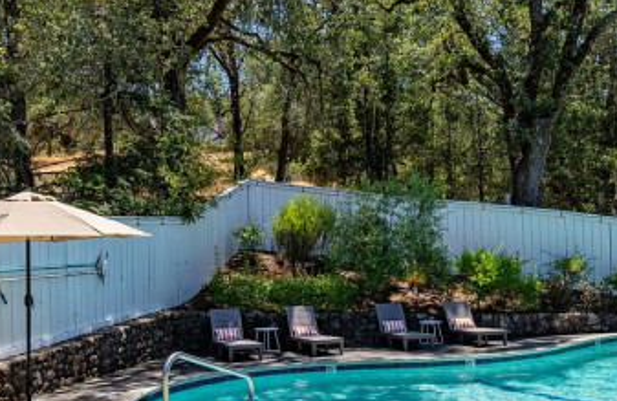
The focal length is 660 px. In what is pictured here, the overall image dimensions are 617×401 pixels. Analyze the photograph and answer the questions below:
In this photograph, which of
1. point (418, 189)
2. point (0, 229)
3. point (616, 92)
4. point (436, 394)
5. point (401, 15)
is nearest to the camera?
point (0, 229)

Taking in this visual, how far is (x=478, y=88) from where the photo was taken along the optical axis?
20.9 m

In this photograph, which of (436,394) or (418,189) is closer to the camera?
(436,394)

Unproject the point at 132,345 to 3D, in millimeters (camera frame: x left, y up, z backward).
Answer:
(2680, -2233, -10194)

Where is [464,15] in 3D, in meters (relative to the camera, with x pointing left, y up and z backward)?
(-4.29, 5.03, -18.17)

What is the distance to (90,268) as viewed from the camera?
31.4 feet

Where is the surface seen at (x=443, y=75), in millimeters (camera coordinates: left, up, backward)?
(-3950, 3575, -19183)

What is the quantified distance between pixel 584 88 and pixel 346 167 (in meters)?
8.51

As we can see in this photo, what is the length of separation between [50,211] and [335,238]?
7.31m

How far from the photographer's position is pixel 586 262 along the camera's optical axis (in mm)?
14894

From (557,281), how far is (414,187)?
3823mm

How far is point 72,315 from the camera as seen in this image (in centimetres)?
921

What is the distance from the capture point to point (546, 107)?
54.6ft

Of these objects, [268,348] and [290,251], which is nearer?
[268,348]

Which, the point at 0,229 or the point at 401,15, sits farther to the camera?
the point at 401,15

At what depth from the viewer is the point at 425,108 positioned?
78.2 ft

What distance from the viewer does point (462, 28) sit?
18.6 m

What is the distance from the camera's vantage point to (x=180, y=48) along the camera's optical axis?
43.8ft

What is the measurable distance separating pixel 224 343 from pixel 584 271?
8.70 meters

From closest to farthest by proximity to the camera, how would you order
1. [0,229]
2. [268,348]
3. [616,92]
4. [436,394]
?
[0,229] → [436,394] → [268,348] → [616,92]

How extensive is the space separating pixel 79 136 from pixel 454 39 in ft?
35.3

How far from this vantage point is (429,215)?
13432mm

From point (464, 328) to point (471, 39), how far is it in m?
9.69
